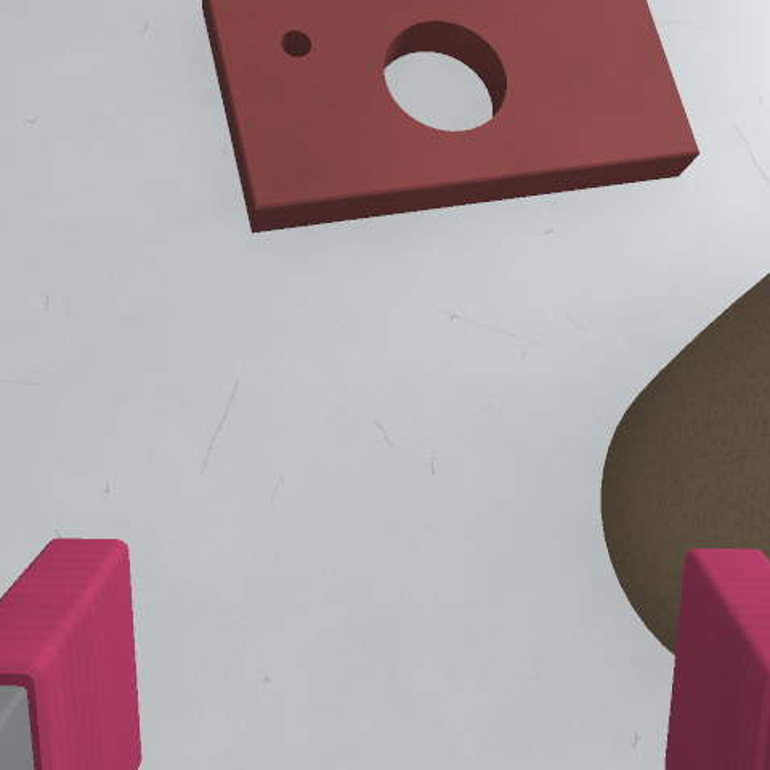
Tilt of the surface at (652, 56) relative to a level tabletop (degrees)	0
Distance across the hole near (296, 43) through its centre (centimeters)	0.6
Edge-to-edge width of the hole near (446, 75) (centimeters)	2.6
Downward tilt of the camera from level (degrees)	70
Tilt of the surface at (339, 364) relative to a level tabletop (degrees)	0
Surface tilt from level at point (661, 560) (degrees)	86
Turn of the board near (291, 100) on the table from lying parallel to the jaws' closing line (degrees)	15
